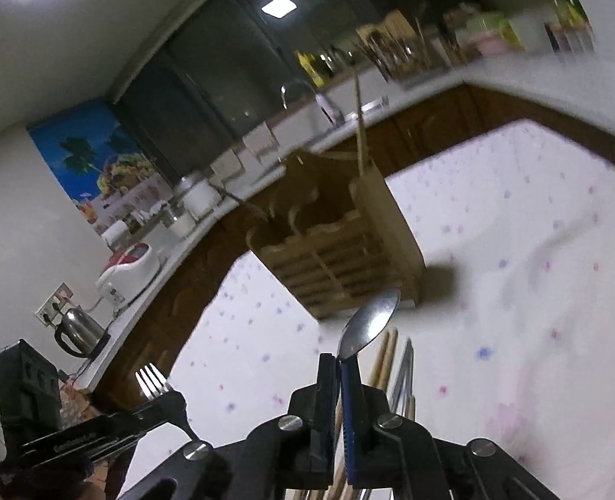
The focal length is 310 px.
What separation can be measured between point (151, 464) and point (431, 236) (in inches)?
20.41

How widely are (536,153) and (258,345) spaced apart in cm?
50.9

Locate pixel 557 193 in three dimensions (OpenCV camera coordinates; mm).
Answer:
(288, -76, 265)

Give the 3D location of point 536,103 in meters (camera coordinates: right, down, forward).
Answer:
(0.474, -0.333, 0.460)

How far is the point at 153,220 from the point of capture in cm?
191.9

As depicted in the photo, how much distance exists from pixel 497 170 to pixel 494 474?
0.454 m

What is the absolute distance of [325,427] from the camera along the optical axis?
75 millimetres

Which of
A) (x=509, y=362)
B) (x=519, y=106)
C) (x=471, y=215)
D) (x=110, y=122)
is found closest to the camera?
(x=509, y=362)

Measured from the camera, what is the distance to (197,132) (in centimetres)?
218.0

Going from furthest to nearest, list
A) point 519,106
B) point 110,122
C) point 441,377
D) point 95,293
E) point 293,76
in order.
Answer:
point 110,122 > point 293,76 > point 95,293 > point 519,106 > point 441,377

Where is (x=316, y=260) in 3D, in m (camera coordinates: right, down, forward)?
(0.009, 0.011, 0.307)

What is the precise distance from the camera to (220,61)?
1842mm

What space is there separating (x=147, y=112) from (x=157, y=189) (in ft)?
2.250

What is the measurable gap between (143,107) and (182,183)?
0.986 m

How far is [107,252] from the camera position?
1.575m

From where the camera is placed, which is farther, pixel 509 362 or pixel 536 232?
pixel 536 232

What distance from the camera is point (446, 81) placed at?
109.0 centimetres

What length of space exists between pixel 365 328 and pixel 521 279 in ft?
0.664

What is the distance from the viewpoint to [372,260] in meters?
0.280

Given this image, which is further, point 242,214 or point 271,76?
point 271,76

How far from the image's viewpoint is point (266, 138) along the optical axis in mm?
1902

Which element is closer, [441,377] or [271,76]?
[441,377]

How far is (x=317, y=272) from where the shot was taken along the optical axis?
0.319m
